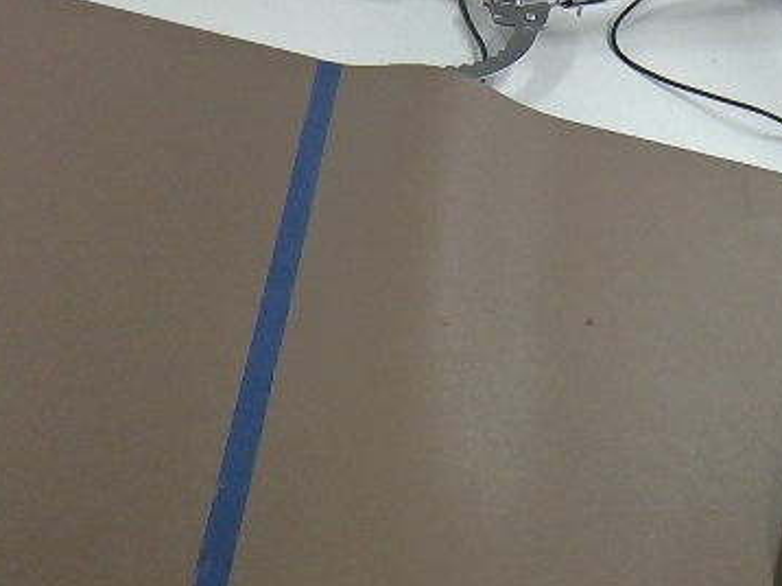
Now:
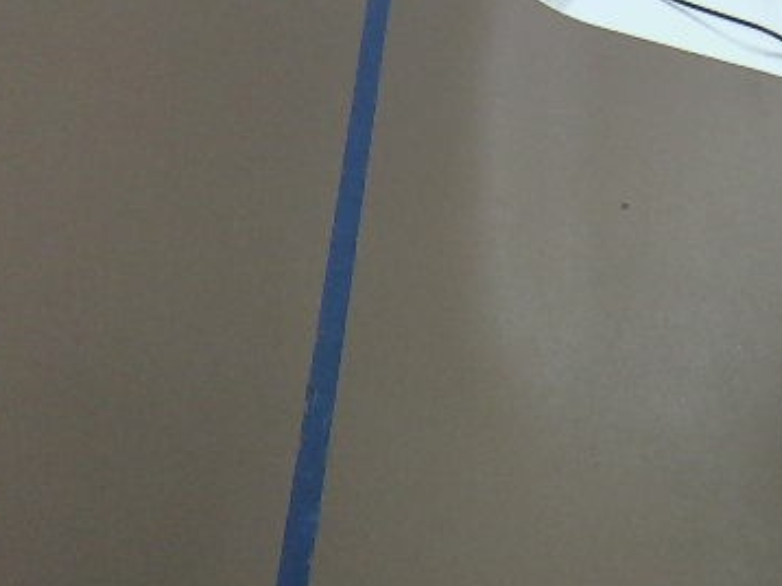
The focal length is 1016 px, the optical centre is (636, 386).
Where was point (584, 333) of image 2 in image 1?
[534, 475]
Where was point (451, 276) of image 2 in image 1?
[381, 413]
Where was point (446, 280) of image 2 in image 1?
[375, 418]
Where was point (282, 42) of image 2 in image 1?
[208, 148]
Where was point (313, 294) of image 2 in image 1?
[216, 439]
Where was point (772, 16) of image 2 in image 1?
[772, 97]
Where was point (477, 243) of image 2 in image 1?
[414, 373]
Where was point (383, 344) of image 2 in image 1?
[294, 497]
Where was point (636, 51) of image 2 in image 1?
[610, 147]
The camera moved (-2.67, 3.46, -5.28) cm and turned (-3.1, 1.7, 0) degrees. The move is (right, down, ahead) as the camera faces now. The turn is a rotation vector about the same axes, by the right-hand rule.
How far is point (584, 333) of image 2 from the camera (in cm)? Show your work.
Same point in image 1: (534, 475)
Lens distortion: small
Corrected for the turn = (534, 475) rotated by (3.1, -1.7, 0) degrees = (504, 420)
Shift in y = 420 − 333 = 87 px
Pixels from centre = 420 − 386 = 34 px
Depth = (focal length × move down − pixels from centre × move ahead) ÷ shift = (1016 × 3.46 − 34 × (-5.28)) ÷ 87 = (3515.36 − (-179.52)) ÷ 87 = 3694.88 ÷ 87 = 42.5 cm
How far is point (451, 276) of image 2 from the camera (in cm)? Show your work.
Same point in image 1: (381, 413)
Lens distortion: small
Corrected for the turn = (381, 413) rotated by (3.1, -1.7, 0) degrees = (349, 358)
Shift in x = 349 − 451 = -102 px
Pixels from centre = 349 − 636 = -287 px
Depth = (focal length × move right − pixels from centre × move ahead) ÷ shift = (1016 × (-2.67) − (-287) × (-5.28)) ÷ (-102) = (-2712.72 − 1515.36) ÷ (-102) = -4228.08 ÷ (-102) = 41.5 cm
